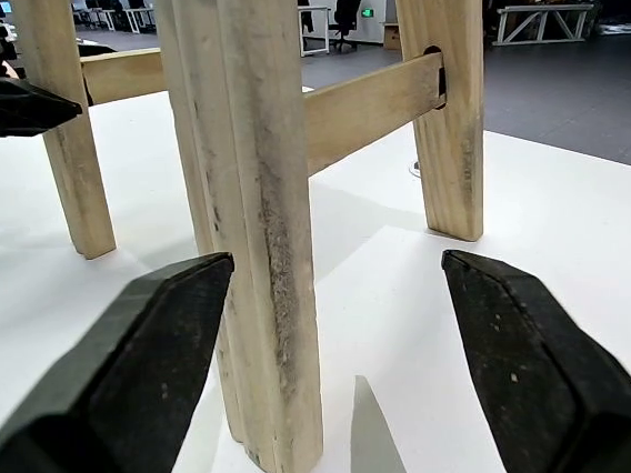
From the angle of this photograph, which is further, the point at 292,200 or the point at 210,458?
the point at 210,458

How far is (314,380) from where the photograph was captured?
11.5 centimetres

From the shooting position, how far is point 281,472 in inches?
4.67

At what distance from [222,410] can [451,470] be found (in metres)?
0.097

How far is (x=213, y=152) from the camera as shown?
9.3 cm

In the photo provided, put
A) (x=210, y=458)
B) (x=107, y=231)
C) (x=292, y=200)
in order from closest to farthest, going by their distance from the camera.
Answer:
(x=292, y=200) < (x=210, y=458) < (x=107, y=231)

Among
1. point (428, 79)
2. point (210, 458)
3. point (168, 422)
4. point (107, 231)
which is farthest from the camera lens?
point (107, 231)

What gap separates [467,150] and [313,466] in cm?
18.9

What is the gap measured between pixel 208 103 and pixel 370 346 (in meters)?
0.134

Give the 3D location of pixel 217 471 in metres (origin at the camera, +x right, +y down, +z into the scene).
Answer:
(-0.038, 0.091, 0.131)

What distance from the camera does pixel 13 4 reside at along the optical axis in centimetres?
18.7

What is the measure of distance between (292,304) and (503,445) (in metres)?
0.063

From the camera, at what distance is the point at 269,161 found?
0.291 ft

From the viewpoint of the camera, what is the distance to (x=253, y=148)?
0.284ft

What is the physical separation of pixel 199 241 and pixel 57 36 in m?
0.176

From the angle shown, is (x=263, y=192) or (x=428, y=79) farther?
(x=428, y=79)

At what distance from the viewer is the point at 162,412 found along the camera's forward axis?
6.5 cm

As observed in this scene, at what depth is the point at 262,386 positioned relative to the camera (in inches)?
4.28

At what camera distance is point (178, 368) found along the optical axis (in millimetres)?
70

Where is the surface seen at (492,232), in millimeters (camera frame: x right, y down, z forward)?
(129, -3, 242)

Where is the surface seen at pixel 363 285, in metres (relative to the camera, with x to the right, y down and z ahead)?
(0.030, 0.031, 0.208)

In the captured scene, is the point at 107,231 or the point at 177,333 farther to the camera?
the point at 107,231
